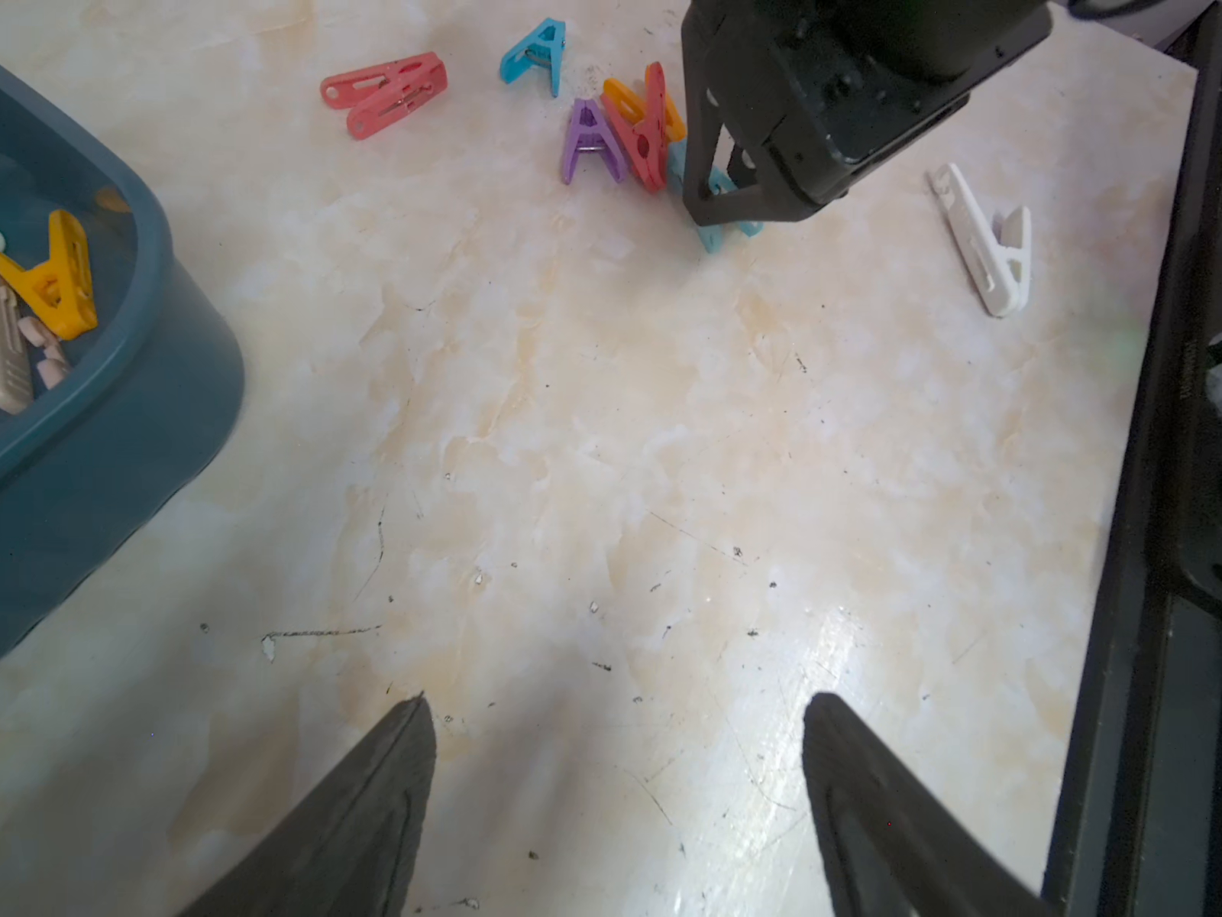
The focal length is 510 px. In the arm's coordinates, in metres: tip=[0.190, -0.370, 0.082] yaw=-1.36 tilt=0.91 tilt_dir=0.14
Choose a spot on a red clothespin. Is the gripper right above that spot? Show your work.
Red clothespin: at (384, 90)
Going straight down, the gripper lands at: (588, 717)
Error right in the image ≈ -0.098 m
Error up in the image ≈ 0.242 m
Image right, in the arm's axes = (cos(yaw), sin(yaw)) = (cos(-1.36), sin(-1.36)) = (0.209, -0.978)
Image up, in the arm's axes = (-sin(yaw), cos(yaw)) = (0.978, 0.209)
Move = error right * image right + error up * image up = -0.098 * (0.209, -0.978) + 0.242 * (0.978, 0.209) = (0.216, 0.146) m
New position = tip + move = (0.190, -0.370) + (0.216, 0.146) = (0.406, -0.224) m
Distance to move = sqrt(0.216^2 + 0.146^2) = 0.261 m
Lined up (within 0.02 m)? 0.261 >= 0.02, so no
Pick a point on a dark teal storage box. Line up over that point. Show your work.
Dark teal storage box: at (12, 517)
Going straight down, the gripper lands at: (588, 717)
Error right in the image ≈ -0.139 m
Error up in the image ≈ 0.042 m
Image right, in the arm's axes = (cos(yaw), sin(yaw)) = (cos(-1.36), sin(-1.36)) = (0.209, -0.978)
Image up, in the arm's axes = (-sin(yaw), cos(yaw)) = (0.978, 0.209)
Move = error right * image right + error up * image up = -0.139 * (0.209, -0.978) + 0.042 * (0.978, 0.209) = (0.012, 0.145) m
New position = tip + move = (0.190, -0.370) + (0.012, 0.145) = (0.202, -0.225) m
Distance to move = sqrt(0.012^2 + 0.145^2) = 0.145 m
Lined up before moving (within 0.02 m)? 0.145 >= 0.02, so no
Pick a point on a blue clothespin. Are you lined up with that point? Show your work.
Blue clothespin: at (541, 49)
Going straight down, the gripper lands at: (588, 717)
Error right in the image ≈ -0.028 m
Error up in the image ≈ 0.288 m
Image right, in the arm's axes = (cos(yaw), sin(yaw)) = (cos(-1.36), sin(-1.36)) = (0.209, -0.978)
Image up, in the arm's axes = (-sin(yaw), cos(yaw)) = (0.978, 0.209)
Move = error right * image right + error up * image up = -0.028 * (0.209, -0.978) + 0.288 * (0.978, 0.209) = (0.276, 0.088) m
New position = tip + move = (0.190, -0.370) + (0.276, 0.088) = (0.466, -0.282) m
Distance to move = sqrt(0.276^2 + 0.088^2) = 0.290 m
Lined up (within 0.02 m)? 0.290 >= 0.02, so no
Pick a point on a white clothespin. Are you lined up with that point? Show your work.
White clothespin: at (1000, 259)
Going straight down, the gripper lands at: (588, 717)
Error right in the image ≈ 0.184 m
Error up in the image ≈ 0.173 m
Image right, in the arm's axes = (cos(yaw), sin(yaw)) = (cos(-1.36), sin(-1.36)) = (0.209, -0.978)
Image up, in the arm's axes = (-sin(yaw), cos(yaw)) = (0.978, 0.209)
Move = error right * image right + error up * image up = 0.184 * (0.209, -0.978) + 0.173 * (0.978, 0.209) = (0.208, -0.144) m
New position = tip + move = (0.190, -0.370) + (0.208, -0.144) = (0.398, -0.514) m
Distance to move = sqrt(0.208^2 + (-0.144)^2) = 0.253 m
Lined up (within 0.02 m)? 0.253 >= 0.02, so no
